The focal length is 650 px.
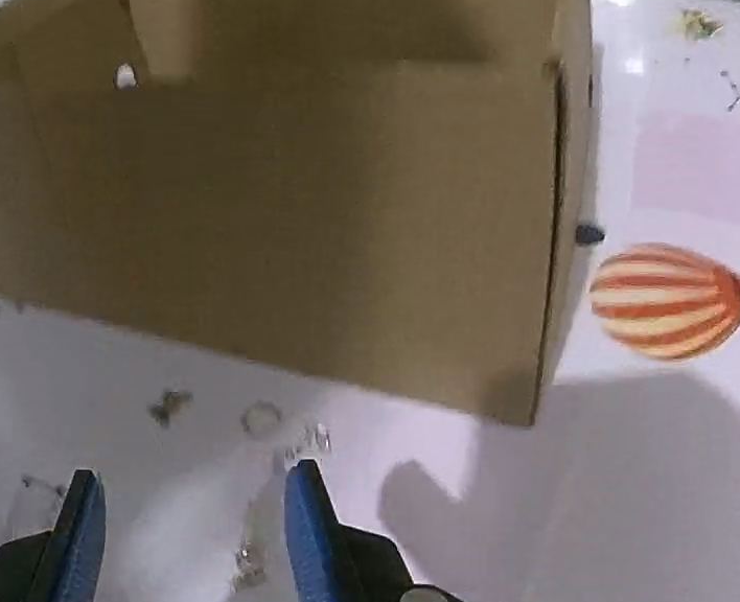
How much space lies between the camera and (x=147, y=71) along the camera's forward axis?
0.416m

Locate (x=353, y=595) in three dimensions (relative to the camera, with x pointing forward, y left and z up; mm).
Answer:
(84, 1, -41)

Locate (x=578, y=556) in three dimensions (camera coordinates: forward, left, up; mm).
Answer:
(162, -61, -67)

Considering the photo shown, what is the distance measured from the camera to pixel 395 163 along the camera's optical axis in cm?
14.1

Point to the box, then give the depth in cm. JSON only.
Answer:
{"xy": [281, 224], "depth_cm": 16.7}

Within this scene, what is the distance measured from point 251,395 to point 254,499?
0.040 m

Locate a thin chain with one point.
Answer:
(250, 560)

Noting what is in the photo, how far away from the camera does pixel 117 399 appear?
21.9 centimetres

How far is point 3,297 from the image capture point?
27.1 cm

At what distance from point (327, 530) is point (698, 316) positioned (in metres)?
0.180

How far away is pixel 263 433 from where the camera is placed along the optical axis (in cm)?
20.2

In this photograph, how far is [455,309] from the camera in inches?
6.63

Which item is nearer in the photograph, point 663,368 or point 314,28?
point 663,368

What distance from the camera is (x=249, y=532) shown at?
0.177 metres

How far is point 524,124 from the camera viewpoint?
0.404 feet

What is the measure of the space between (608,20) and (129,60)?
0.346 metres

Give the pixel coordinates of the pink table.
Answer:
(719,580)

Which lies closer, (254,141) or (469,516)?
(254,141)

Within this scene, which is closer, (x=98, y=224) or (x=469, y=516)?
(x=469, y=516)

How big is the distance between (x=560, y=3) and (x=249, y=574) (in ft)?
0.555
